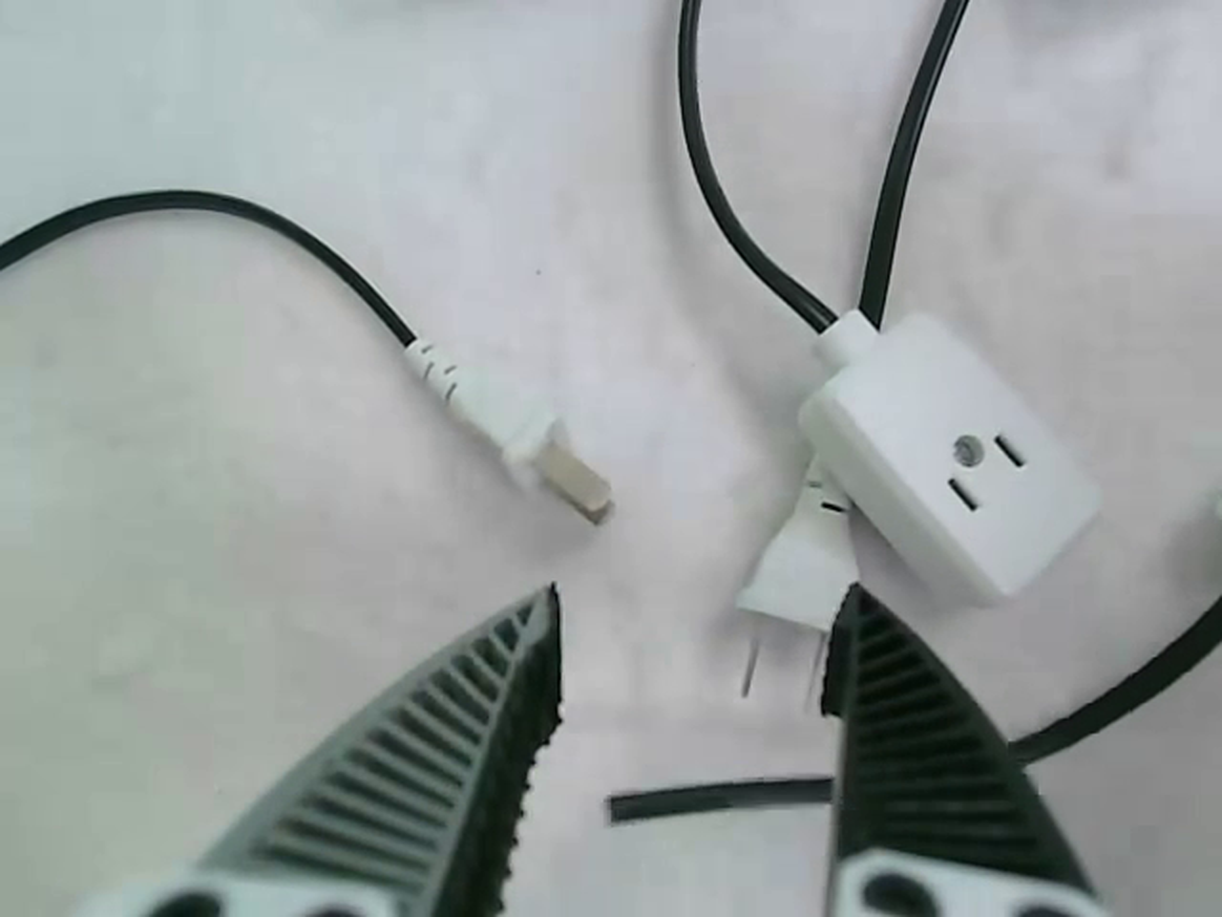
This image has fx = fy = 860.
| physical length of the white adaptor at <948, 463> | 5 cm |
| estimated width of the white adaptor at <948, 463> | 3 cm |
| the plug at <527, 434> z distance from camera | 16 cm |
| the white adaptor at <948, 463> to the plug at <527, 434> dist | 7 cm |
